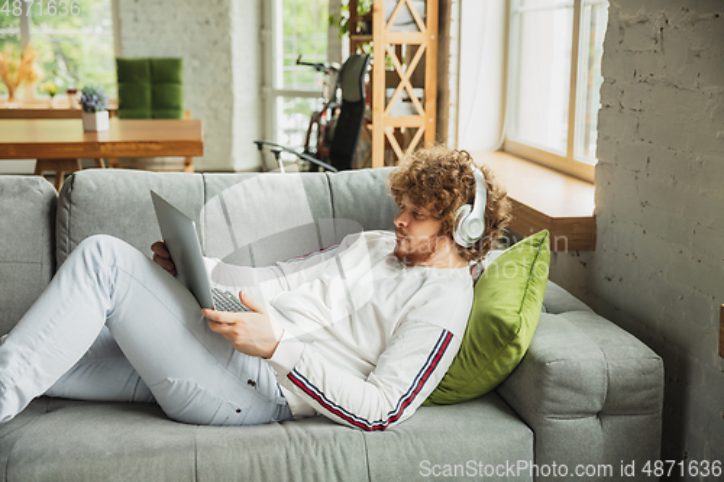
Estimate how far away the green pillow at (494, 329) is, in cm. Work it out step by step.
Endpoints: (538, 232), (464, 401)
Actual size ≈ 40.0 cm
Size in the image = √((538 − 464)² + (401 − 232)²) = 184 px
Focal length ≈ 660 px
Distance from the camera = focal length × actual size / size in the image = 660 × 40.0 / 184 = 143.5 cm
